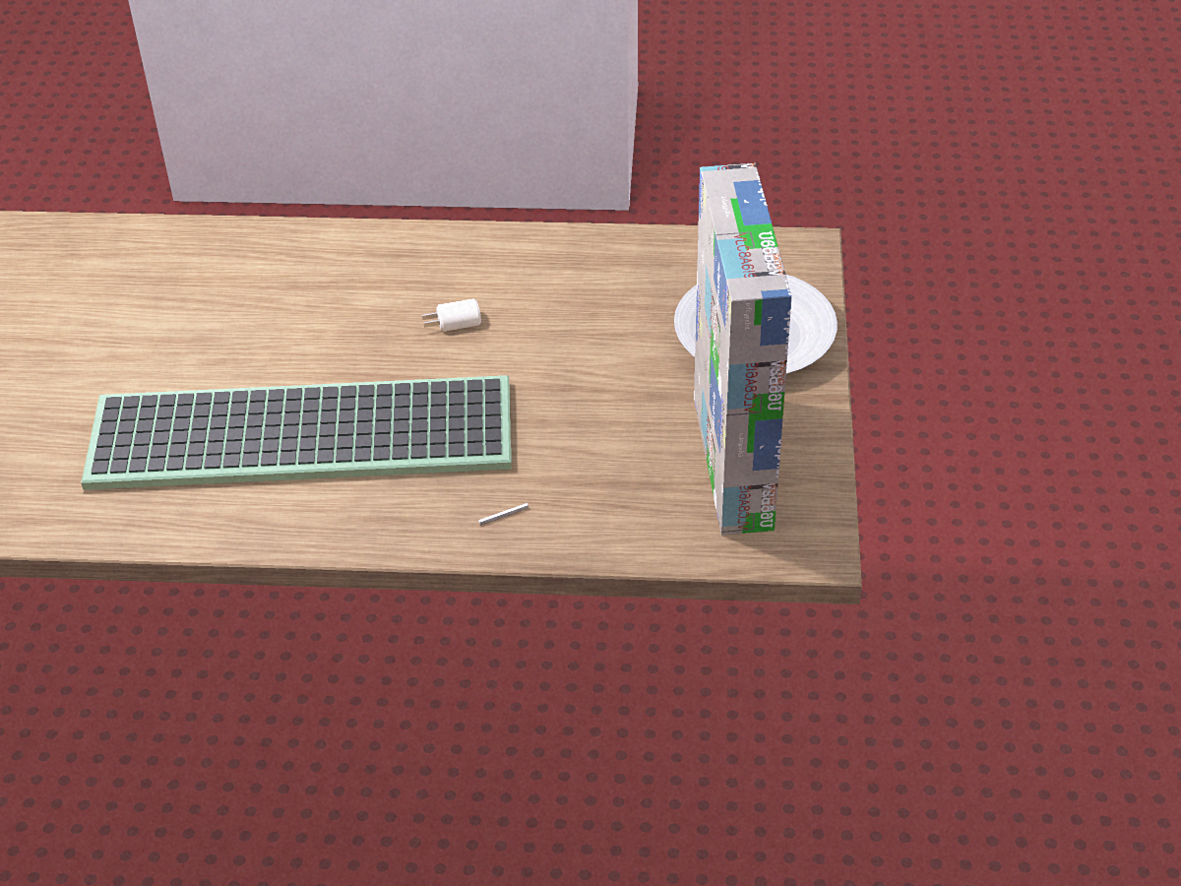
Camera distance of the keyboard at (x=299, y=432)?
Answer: 6.2 ft.
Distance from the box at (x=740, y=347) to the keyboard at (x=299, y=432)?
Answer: 1.7 ft.
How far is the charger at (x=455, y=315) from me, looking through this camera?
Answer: 6.6 ft.
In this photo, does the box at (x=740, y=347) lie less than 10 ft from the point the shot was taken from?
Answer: Yes.
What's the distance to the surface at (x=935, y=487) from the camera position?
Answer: 9.5 ft.
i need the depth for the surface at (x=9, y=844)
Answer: 8.1 ft.
